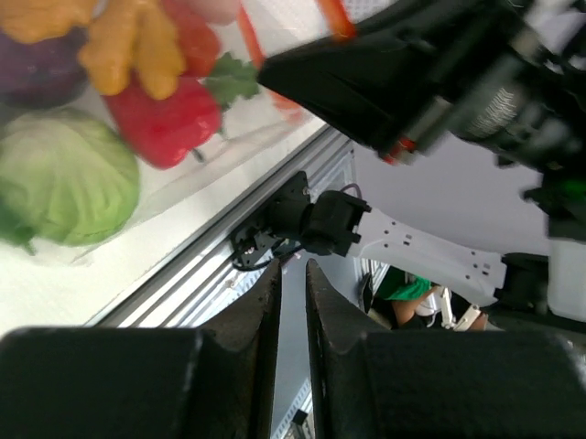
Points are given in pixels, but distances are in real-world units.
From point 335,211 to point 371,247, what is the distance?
6.6cm

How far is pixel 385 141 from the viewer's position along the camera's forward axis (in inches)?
7.90

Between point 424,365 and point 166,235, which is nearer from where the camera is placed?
point 424,365

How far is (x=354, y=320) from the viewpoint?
0.08 metres

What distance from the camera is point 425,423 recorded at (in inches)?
1.09

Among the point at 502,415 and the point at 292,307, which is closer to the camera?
the point at 502,415

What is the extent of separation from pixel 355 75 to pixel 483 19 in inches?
2.40

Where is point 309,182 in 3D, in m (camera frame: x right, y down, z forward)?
(0.026, -0.059, 0.640)

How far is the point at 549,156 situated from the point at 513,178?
0.49 m

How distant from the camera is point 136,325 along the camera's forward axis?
0.39m

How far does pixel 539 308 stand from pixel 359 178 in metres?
0.48

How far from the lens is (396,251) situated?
0.46 m

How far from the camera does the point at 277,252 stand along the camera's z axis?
58.8 centimetres

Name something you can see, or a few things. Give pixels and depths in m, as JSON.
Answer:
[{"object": "zip-top bag", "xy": [229, 151], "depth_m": 0.465}]

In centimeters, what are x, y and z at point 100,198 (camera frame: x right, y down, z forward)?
(-13.4, -1.1, 24.6)

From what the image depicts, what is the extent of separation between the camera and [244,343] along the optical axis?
0.213 feet

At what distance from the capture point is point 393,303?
1.47 metres
